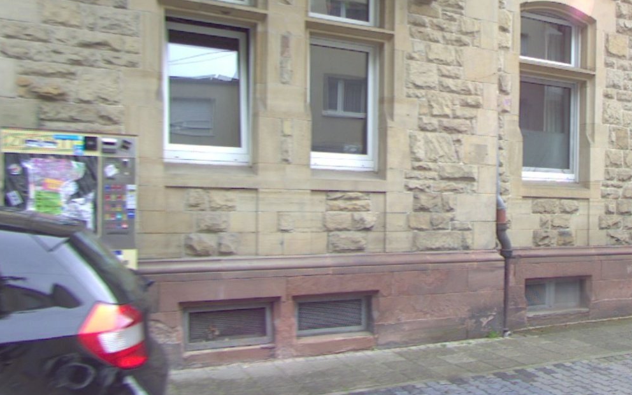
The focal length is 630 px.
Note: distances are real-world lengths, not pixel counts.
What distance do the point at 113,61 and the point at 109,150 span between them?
0.80m

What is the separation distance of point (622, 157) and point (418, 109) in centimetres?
336

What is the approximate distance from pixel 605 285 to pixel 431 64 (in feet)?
12.2

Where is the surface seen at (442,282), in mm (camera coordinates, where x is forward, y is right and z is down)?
(6415, 1322, 852)

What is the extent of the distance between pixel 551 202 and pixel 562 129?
122 cm

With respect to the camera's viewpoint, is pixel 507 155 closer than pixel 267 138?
No

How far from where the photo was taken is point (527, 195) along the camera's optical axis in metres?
7.24

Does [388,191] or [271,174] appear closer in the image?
[271,174]

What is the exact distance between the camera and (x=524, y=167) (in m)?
7.49

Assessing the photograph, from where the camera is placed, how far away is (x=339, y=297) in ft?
20.6

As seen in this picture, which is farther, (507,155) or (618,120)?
(618,120)

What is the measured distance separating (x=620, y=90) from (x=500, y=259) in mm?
3009

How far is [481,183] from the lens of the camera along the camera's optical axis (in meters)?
6.67

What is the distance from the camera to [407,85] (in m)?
6.35

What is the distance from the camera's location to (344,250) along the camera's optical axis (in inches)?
239

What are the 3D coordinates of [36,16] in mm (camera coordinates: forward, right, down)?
(5124, -2089, -1315)

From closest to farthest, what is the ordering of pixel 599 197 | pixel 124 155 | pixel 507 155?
pixel 124 155
pixel 507 155
pixel 599 197

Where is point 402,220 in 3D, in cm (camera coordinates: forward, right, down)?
(632, 89, 23)

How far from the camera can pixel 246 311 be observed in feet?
19.1

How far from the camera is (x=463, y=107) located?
6.56 meters

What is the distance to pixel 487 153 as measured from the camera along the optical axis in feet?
22.0

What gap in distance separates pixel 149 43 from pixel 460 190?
3332 mm

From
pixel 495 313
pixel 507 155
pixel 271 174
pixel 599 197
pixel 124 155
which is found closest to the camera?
pixel 124 155
